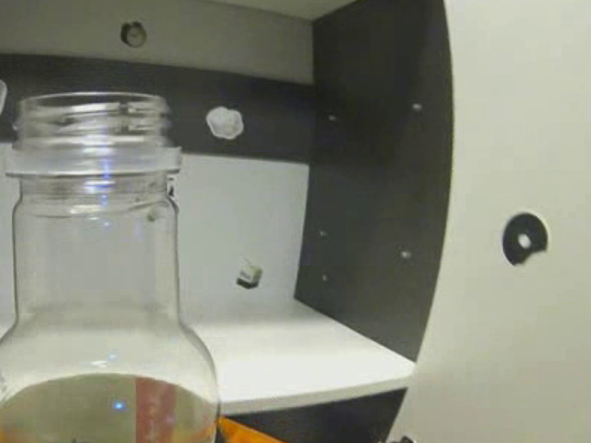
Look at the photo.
Depth to the surface at 376,112, please.
Answer:
Roughly 49.6 centimeters.
The open cabinet @ 257,217 is how far from the camera?
Answer:
About 59.1 centimeters.
How much farther than the surface at 414,236 is the surface at 294,221 from the camera?
Answer:
Just about 17.8 centimeters.
